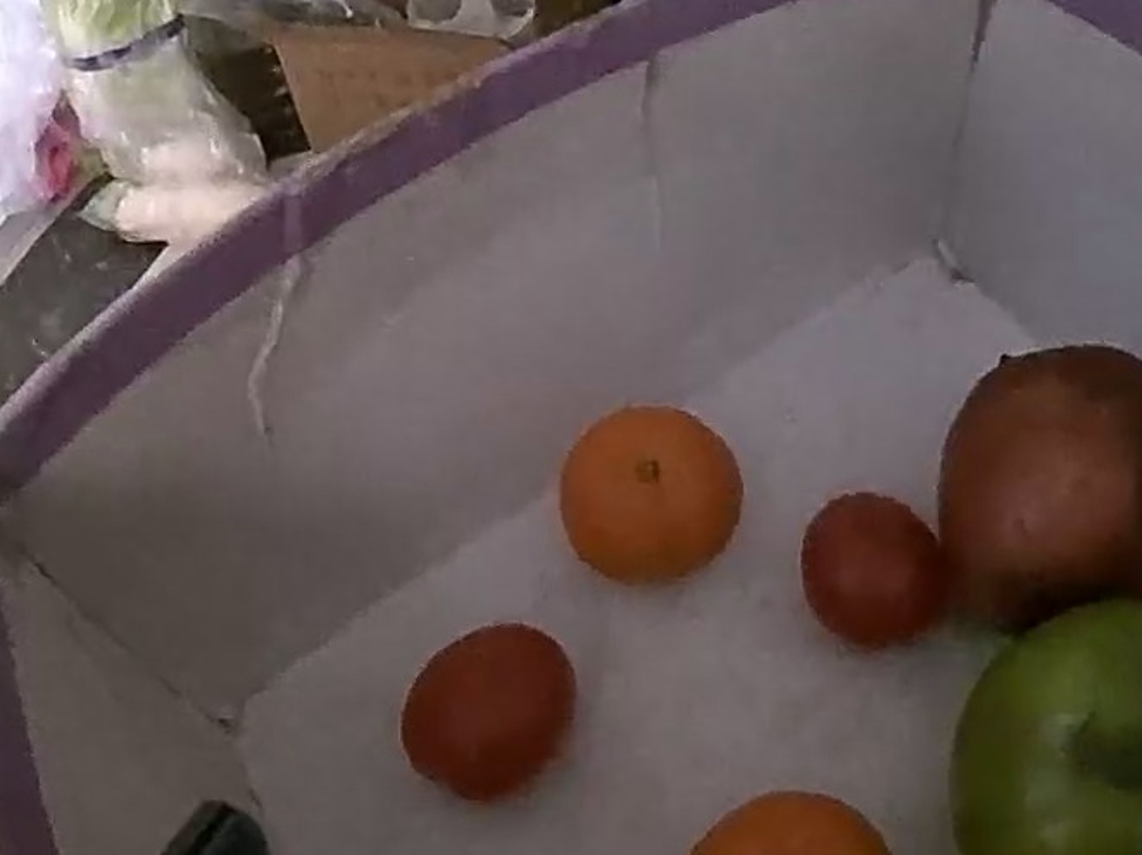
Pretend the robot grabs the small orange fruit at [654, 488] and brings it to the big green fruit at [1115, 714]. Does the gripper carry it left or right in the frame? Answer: right
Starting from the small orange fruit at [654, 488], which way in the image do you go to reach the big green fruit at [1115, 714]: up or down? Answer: down
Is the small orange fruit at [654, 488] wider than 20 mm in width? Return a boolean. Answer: True
